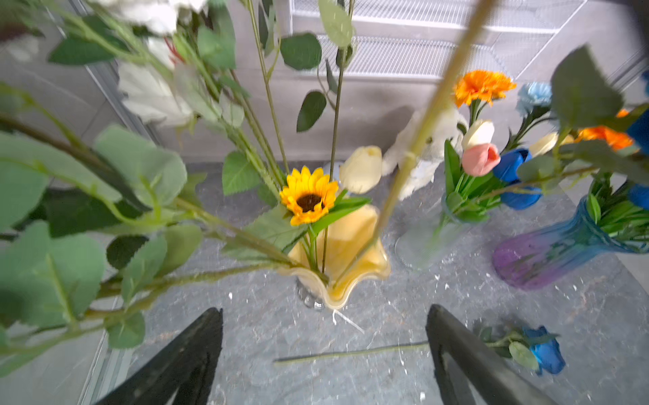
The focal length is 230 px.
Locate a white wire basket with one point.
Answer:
[404, 52]

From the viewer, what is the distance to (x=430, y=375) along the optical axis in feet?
1.330

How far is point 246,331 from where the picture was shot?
0.413 m

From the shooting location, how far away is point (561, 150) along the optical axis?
16.1cm

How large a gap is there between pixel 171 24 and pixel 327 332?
17.97 inches

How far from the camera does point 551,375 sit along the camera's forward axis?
0.427 m

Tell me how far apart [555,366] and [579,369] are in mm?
110

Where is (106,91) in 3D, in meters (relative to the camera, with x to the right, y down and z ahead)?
(-0.422, -0.184, 0.439)

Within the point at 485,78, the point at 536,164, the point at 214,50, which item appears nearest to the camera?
the point at 214,50

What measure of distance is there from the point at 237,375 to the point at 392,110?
624 mm

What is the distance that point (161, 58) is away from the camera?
0.148m

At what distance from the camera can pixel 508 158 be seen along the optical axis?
26.8cm

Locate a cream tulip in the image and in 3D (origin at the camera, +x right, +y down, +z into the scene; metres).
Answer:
[361, 169], at (0.033, -0.019, 0.199)

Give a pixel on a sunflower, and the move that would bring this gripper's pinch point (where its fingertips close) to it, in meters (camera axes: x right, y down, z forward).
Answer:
[309,199], offset (-0.017, -0.044, 0.171)

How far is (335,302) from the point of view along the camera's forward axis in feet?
0.812

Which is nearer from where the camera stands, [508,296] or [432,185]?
[508,296]

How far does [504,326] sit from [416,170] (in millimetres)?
352

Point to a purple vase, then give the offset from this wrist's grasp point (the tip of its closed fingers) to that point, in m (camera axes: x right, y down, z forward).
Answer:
[548, 252], offset (0.429, 0.056, 0.338)

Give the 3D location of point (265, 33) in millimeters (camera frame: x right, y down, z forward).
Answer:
(-51, -132, 199)

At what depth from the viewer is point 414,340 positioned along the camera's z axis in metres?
0.433

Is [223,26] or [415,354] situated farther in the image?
[415,354]

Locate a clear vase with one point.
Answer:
(429, 241)
